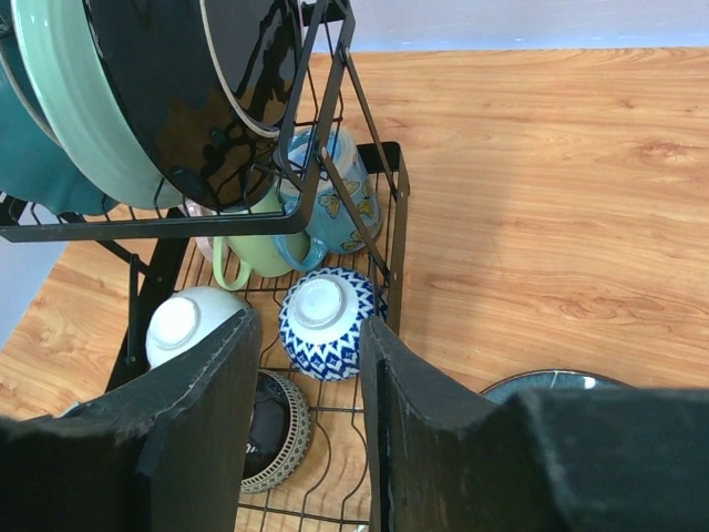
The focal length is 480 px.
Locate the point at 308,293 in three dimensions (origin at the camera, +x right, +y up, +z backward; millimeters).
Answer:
(-44, -25, -443)

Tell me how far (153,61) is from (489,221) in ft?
1.285

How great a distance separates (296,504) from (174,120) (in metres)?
0.346

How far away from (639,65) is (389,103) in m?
0.293

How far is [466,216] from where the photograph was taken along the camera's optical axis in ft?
1.734

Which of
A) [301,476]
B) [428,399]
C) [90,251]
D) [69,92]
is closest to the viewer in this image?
[428,399]

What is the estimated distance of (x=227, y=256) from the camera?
1.865 ft

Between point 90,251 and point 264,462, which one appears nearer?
point 264,462

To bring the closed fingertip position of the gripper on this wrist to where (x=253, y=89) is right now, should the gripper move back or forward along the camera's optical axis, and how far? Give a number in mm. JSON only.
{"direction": "forward", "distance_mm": 121}

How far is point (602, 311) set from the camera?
0.443 metres

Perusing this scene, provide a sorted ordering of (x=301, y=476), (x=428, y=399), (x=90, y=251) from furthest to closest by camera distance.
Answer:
(x=90, y=251) > (x=301, y=476) > (x=428, y=399)

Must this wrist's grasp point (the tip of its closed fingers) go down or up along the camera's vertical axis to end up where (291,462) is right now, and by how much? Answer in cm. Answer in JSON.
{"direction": "down", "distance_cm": 15.5}

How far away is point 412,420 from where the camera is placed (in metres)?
0.066

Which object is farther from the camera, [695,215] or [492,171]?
[492,171]

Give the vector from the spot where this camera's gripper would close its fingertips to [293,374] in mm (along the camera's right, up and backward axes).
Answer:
(-48, -92, -330)

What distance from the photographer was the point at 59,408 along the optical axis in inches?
22.04

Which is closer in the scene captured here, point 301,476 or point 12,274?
point 301,476

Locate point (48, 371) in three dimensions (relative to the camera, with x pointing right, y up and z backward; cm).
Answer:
(-39.8, -13.8, -59.2)

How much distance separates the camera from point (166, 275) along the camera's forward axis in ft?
1.825

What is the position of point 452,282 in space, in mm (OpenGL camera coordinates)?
(100, -16, -496)

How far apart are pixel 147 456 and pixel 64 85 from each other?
24.7 centimetres

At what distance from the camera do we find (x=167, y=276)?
0.559 metres

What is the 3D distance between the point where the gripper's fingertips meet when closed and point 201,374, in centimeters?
6.0

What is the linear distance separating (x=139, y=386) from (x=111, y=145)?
223mm

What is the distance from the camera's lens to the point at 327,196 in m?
0.437

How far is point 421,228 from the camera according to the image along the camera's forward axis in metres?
0.536

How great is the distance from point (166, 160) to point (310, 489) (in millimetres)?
323
